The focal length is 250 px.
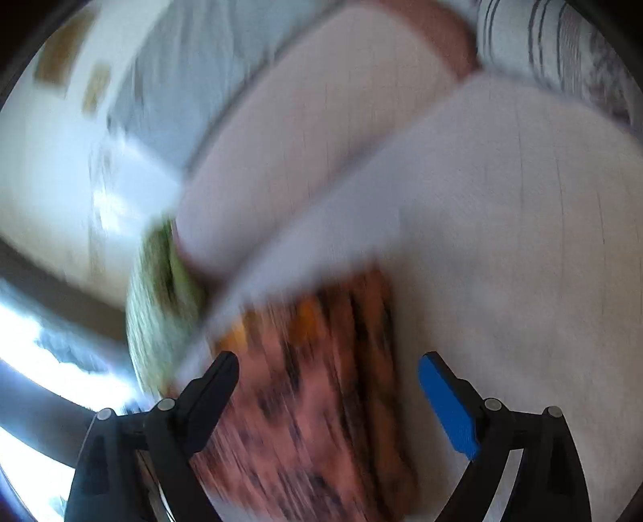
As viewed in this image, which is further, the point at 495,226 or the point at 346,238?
the point at 346,238

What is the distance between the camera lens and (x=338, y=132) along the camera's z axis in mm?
326

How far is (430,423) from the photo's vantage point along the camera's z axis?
0.134 meters

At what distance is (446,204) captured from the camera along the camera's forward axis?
198 mm

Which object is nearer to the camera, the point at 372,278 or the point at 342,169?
the point at 372,278

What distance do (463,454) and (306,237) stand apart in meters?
0.334

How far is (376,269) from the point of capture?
0.669ft

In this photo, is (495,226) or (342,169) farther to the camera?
(342,169)

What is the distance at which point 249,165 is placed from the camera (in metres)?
0.386

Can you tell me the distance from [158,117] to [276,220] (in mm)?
414

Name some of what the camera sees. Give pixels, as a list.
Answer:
- striped cloth (554, 43)

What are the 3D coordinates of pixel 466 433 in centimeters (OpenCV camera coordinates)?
(4.8, 5.2, 6.1)

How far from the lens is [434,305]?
17.2cm

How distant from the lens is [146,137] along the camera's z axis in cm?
42.5

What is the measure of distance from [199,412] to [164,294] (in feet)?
1.957

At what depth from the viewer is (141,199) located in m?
0.701

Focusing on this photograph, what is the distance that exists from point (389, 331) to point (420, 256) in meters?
0.070

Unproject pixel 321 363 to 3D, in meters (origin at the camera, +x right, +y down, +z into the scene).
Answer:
(-0.003, 0.061, 0.173)
